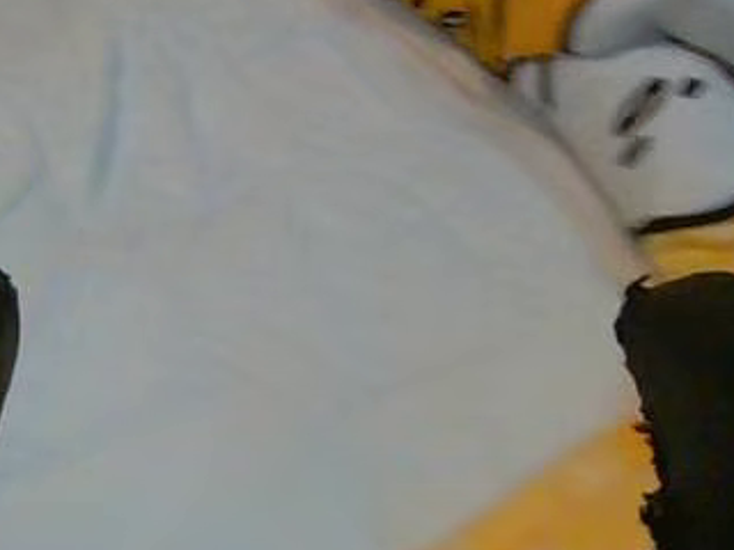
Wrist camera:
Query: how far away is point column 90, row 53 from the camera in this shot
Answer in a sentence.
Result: The camera is 439mm from point column 90, row 53.
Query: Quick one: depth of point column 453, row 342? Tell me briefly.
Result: Maybe 299mm.
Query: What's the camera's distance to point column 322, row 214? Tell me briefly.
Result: Roughly 348mm from the viewpoint.
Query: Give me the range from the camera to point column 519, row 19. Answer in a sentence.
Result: It's 365mm away.
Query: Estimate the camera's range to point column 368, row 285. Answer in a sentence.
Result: The camera is 320mm from point column 368, row 285.
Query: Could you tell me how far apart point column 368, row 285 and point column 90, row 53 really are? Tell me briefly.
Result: About 212mm.
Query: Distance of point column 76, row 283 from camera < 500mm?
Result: Yes
